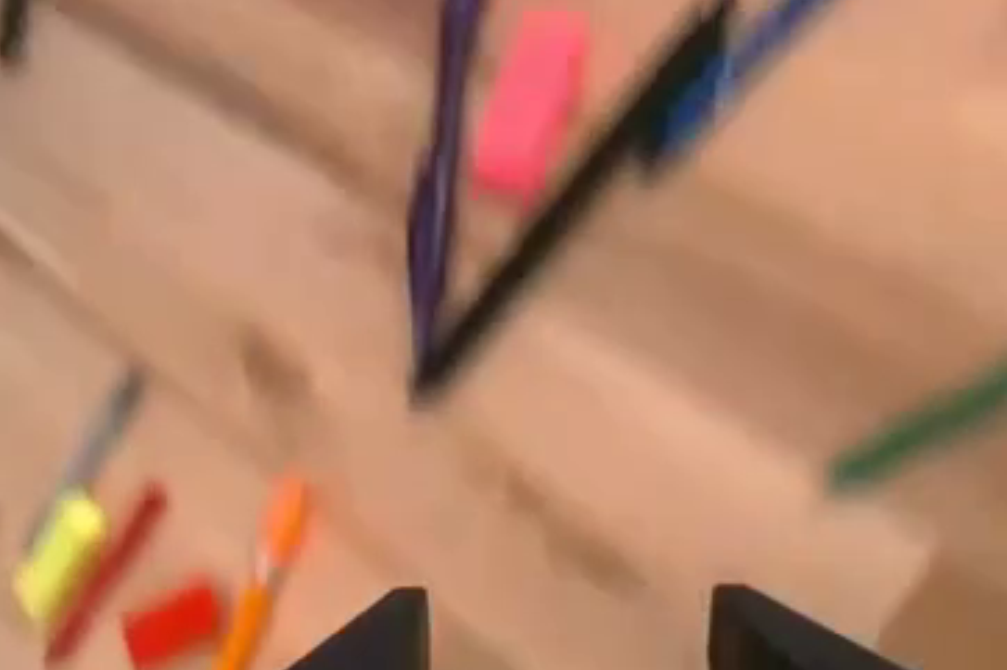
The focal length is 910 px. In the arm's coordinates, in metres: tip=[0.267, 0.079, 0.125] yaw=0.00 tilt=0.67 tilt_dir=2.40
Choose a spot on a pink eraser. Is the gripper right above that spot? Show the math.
Pink eraser: at (529, 104)
Going straight down, the gripper lands at: (808, 579)
Offset right in the picture ≈ -0.075 m
Offset up in the picture ≈ 0.137 m
Picture right, in the arm's axes = (cos(yaw), sin(yaw)) = (cos(0.00), sin(0.00)) = (1.000, 0.000)
Picture up, in the arm's axes = (-sin(yaw), cos(yaw)) = (0.000, 1.000)
Move = offset right × picture right + offset up × picture up = -0.075 × (1.000, 0.000) + 0.137 × (0.000, 1.000) = (-0.075, 0.137) m
New position = tip + move = (0.267, 0.079) + (-0.075, 0.137) = (0.192, 0.216) m
Length of the move = √((-0.075)² + 0.137²) = 0.156 m
Lined up (within 0.02 m)? 0.156 ≥ 0.02, so no
